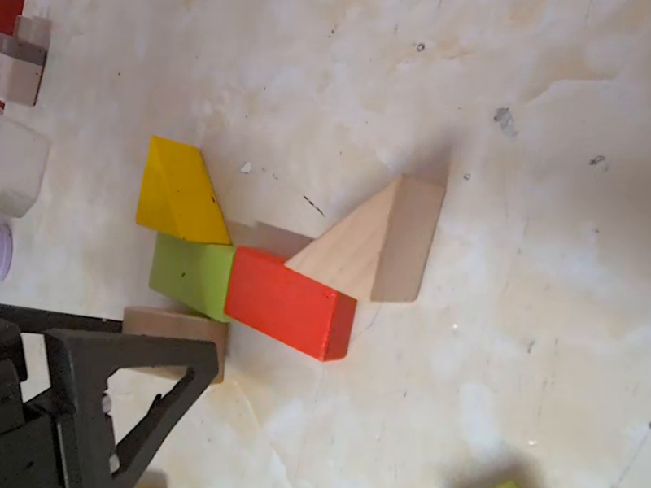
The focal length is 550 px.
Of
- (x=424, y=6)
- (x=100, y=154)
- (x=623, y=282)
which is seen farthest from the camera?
(x=100, y=154)

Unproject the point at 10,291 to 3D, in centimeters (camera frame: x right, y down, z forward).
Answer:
(-24.8, 3.5, 42.7)

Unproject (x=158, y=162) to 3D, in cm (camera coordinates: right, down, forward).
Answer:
(-8.1, -3.7, 26.2)

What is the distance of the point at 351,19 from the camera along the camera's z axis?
0.752 feet

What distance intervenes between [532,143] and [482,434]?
0.09 meters

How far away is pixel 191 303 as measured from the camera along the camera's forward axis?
0.26 metres

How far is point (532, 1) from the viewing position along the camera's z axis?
0.18 m

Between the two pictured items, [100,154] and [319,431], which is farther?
[100,154]

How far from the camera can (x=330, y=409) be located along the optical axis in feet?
0.72

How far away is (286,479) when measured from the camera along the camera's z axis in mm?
233

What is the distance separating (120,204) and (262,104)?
0.13m

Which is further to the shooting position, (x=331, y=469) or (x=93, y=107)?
(x=93, y=107)

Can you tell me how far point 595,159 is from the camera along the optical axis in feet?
0.54

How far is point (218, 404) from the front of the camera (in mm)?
263

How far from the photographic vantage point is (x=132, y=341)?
0.20 meters

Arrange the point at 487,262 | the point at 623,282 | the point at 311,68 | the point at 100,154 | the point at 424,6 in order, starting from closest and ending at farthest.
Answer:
1. the point at 623,282
2. the point at 487,262
3. the point at 424,6
4. the point at 311,68
5. the point at 100,154

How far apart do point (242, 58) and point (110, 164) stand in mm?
127

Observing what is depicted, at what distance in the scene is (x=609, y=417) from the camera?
15.9cm

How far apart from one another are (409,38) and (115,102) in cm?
21.5

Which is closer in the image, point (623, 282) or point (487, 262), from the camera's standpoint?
point (623, 282)

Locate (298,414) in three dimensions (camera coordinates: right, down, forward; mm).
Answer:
(-11, 66, 231)

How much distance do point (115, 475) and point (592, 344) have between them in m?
0.17
